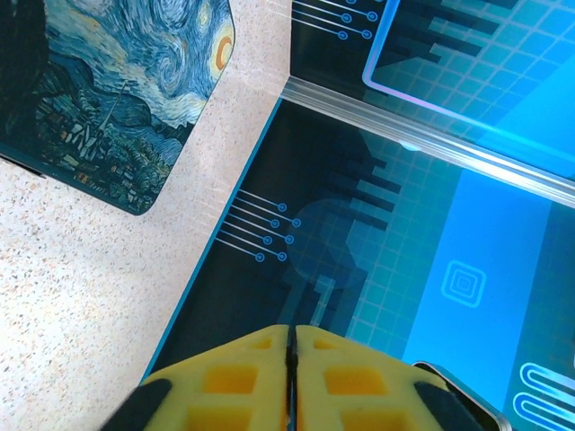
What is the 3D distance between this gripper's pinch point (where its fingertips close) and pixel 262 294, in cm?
58.8

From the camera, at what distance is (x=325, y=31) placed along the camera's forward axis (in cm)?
60.7

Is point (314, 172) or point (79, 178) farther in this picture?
point (314, 172)

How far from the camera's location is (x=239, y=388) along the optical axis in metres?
0.072

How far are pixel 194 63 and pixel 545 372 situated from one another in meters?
0.777

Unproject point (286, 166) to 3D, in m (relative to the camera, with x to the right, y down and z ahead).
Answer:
(-0.003, -0.102, 0.738)

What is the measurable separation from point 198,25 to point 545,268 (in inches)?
30.55

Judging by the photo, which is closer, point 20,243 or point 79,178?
point 79,178

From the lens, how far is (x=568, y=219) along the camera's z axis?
0.703 meters

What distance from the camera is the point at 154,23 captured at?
0.464 feet

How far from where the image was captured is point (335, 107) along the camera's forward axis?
75.3 cm

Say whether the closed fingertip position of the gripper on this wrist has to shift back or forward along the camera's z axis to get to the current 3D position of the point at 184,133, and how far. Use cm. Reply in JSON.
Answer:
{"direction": "forward", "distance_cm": 11.3}

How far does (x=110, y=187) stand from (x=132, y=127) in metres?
0.029

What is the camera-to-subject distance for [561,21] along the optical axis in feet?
1.450

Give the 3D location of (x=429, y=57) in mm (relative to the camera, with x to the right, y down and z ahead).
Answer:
(235, -259, 572)

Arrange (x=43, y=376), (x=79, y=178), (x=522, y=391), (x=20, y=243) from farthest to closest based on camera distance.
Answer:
(x=522, y=391) → (x=43, y=376) → (x=20, y=243) → (x=79, y=178)

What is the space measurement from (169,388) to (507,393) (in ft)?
2.482

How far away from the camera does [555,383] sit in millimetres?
625

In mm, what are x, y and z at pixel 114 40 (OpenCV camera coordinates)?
(-63, -63, 125)

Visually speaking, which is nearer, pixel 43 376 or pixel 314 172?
pixel 43 376

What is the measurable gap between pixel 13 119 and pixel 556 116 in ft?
2.365

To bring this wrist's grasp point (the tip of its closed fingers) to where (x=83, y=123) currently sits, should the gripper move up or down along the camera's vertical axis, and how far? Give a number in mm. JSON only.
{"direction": "up", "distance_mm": 68}

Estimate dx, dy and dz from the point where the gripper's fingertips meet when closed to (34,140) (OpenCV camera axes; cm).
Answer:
(-8.2, -5.8, 1.7)

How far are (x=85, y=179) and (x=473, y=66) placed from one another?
1.977ft

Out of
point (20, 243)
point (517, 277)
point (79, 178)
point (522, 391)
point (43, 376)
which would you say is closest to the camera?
point (79, 178)

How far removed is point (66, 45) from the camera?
10.7cm

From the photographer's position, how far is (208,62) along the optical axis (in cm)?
19.9
